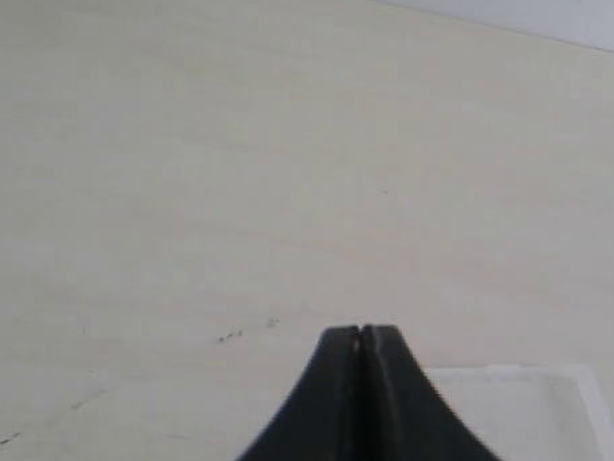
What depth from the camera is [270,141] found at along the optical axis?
1.532 feet

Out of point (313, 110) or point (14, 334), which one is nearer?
point (14, 334)

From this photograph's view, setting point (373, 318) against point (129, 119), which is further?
point (129, 119)

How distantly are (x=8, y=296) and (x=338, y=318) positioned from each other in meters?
0.178

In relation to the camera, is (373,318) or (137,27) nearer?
(373,318)

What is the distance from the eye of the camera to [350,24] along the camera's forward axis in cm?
56.7

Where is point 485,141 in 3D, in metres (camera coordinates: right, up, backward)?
(0.139, 0.069, -0.503)

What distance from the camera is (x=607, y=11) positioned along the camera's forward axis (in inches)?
22.62

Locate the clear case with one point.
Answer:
(530, 445)

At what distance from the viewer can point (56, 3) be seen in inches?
20.49

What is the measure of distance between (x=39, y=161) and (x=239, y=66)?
0.541 feet

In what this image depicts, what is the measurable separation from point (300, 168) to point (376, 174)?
0.054 metres

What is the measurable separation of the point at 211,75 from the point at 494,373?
294 mm

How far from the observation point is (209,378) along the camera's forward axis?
1.167 ft

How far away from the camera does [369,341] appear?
0.356 ft

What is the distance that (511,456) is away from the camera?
13.91 inches

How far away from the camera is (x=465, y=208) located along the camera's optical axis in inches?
17.96

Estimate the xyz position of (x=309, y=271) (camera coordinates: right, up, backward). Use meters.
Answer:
(0.001, -0.025, -0.405)
